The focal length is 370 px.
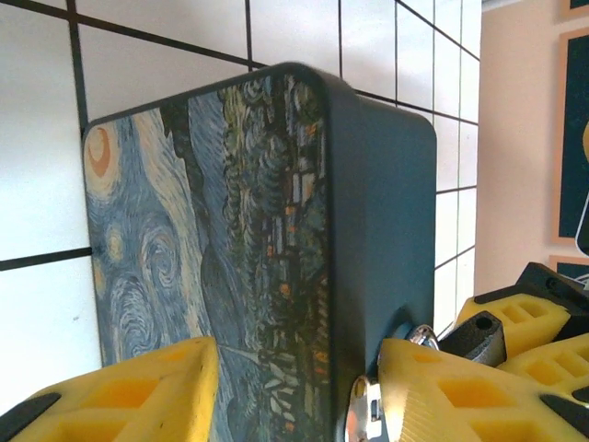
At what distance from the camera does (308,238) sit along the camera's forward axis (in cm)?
8.1

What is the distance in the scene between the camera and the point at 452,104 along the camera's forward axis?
495 mm

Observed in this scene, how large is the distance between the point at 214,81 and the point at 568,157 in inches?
23.76

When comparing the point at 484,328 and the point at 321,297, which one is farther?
the point at 484,328

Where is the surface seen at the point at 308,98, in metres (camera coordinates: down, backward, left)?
(-0.027, -0.078, -0.003)

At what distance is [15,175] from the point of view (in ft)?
0.461

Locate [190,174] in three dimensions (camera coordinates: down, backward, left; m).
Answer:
(-0.014, -0.107, 0.030)

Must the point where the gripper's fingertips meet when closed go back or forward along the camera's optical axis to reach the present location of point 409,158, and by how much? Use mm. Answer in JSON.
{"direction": "forward", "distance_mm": 22}

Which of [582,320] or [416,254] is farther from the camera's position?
[582,320]

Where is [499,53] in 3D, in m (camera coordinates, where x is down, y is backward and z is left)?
(-0.286, -0.609, -0.349)

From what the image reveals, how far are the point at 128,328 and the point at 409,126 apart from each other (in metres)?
0.131

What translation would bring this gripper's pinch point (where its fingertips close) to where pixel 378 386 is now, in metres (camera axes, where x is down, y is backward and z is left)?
(0.009, -0.003, -0.022)

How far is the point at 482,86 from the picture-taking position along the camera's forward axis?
62.8 cm

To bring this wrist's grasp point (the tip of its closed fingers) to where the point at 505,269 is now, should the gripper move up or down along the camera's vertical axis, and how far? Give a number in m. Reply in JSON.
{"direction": "down", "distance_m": 0.048}

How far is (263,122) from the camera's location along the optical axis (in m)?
0.086

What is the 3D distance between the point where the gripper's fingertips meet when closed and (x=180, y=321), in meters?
0.047

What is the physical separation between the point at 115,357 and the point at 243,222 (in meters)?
0.110

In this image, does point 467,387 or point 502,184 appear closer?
point 467,387

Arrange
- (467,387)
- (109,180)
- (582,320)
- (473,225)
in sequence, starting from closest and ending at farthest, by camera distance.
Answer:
(467,387), (109,180), (582,320), (473,225)

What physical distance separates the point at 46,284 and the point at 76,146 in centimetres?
5.9

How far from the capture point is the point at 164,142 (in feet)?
0.375

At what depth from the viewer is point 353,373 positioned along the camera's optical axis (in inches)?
3.45

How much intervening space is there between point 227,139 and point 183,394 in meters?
0.060

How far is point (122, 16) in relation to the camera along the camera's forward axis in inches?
6.56

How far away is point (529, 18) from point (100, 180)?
0.702m

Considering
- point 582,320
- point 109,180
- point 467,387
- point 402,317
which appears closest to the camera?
point 467,387

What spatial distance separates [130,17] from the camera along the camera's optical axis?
0.169 m
